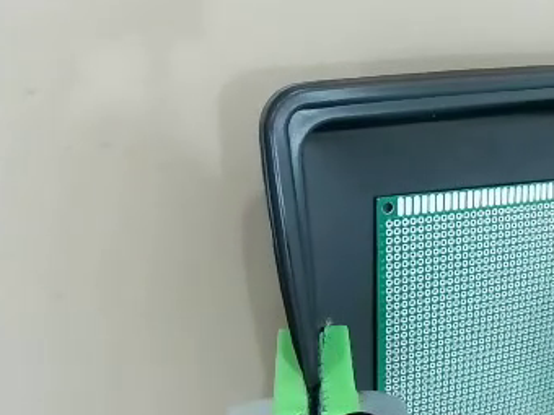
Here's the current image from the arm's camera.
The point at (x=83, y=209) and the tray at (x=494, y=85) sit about 108 mm from each other.
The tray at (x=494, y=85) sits 132 mm from the camera.
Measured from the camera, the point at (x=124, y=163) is 150 mm away.
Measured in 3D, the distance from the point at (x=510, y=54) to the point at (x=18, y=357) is 170 mm.
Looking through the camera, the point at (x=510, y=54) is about 164 mm away.
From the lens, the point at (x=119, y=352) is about 159 mm away.
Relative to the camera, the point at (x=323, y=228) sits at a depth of 155 mm.
